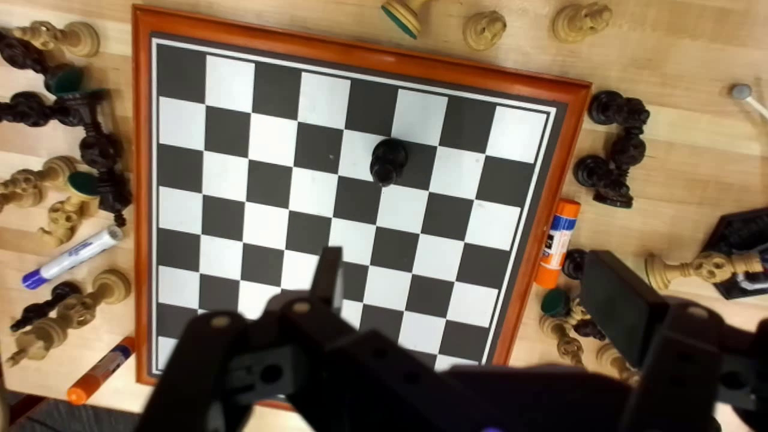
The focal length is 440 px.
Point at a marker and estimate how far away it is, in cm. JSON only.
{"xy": [72, 258], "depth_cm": 43.1}
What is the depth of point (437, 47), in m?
0.360
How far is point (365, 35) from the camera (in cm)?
36.0
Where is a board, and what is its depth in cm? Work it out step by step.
Pixel: (270, 222)
Edge pixels: (136, 194), (558, 190)
Span in pixels = √((558 − 136)² + (194 − 190)²) = 422 px
Physical span ≈ 37.8 cm
Depth = focal length × physical span ÷ span in pixels = 440 × 37.8 ÷ 422 = 39.4 cm
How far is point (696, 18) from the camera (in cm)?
34.0
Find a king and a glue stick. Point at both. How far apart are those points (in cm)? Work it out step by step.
King: pixel (389, 161), depth ≈ 34.6 cm
Glue stick: pixel (557, 242), depth ≈ 38.5 cm
Gap in the image plane ≈ 16.1 cm
Depth gap = 38.5 − 34.6 = 3.9 cm
Straight-line distance = √(gap in the image plane² + depth gap²) = √(16.1² + 3.9²) = 16.6 cm
